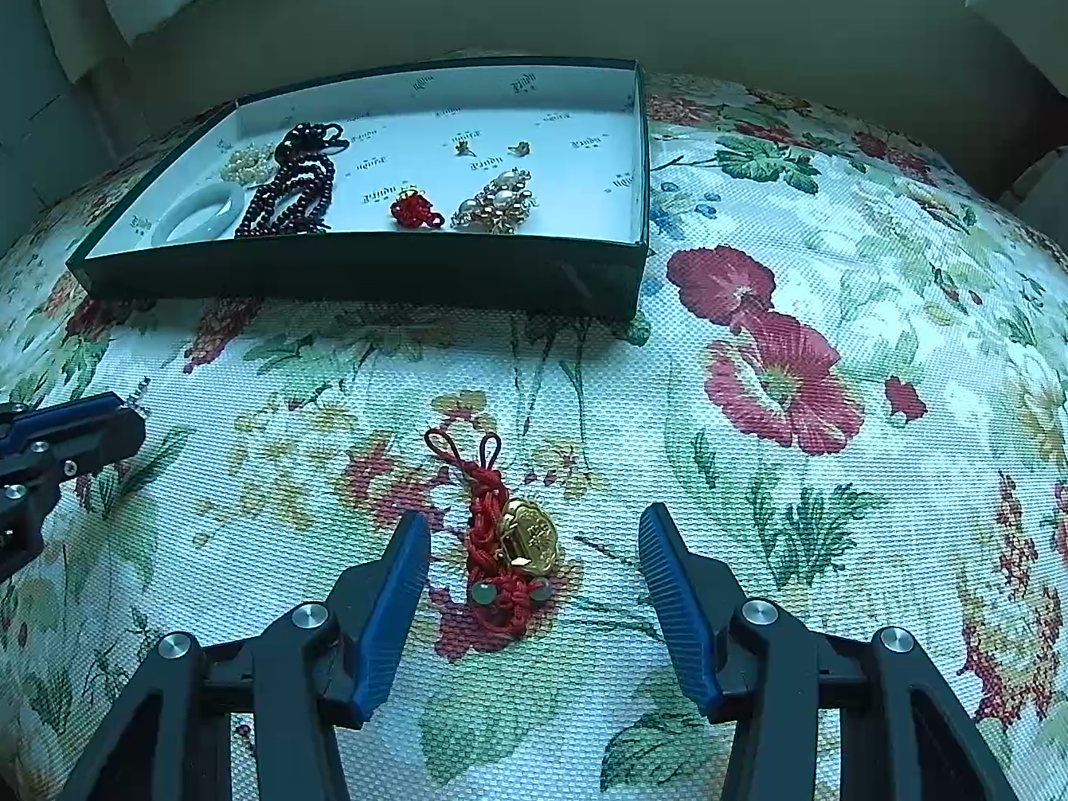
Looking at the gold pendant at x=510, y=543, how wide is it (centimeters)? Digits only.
1.5

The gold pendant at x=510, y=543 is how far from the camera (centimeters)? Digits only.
12.1

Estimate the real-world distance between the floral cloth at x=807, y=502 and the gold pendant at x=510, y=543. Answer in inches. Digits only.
3.6

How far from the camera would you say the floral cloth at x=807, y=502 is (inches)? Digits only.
5.1

